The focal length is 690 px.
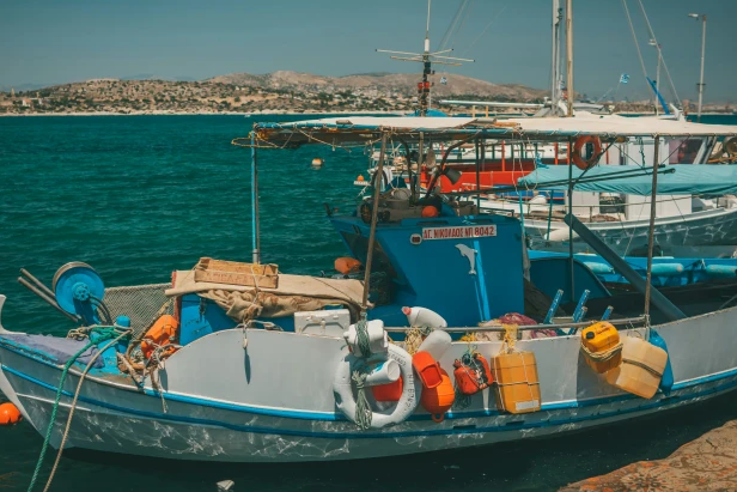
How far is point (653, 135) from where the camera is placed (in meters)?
8.05

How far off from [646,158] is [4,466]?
22063 mm

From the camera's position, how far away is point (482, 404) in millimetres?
8009

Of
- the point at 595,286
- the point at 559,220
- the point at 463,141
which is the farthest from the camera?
the point at 559,220

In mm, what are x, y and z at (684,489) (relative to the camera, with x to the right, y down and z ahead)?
(3381, 2594, 7612)

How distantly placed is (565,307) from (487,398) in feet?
11.2

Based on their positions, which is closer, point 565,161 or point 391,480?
point 391,480

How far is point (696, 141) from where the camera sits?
2643 centimetres

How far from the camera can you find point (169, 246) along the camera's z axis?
22.3 m

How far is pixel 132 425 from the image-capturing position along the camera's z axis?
25.6 feet

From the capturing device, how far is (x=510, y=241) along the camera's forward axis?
877cm

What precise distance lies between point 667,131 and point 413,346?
12.8ft

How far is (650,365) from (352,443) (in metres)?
3.51

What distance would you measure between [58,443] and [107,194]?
2908 cm

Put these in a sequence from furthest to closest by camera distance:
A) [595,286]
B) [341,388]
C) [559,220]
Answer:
[559,220]
[595,286]
[341,388]

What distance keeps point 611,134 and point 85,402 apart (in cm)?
664

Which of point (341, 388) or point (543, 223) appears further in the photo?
point (543, 223)

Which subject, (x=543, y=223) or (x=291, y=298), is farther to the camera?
(x=543, y=223)

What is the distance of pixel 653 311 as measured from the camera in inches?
425

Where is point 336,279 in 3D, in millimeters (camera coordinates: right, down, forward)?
(-402, 422, 8790)

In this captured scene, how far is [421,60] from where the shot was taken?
104ft

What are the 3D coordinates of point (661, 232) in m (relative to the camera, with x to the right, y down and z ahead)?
(8.48, -0.39, 20.40)

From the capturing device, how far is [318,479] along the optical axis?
26.8 ft
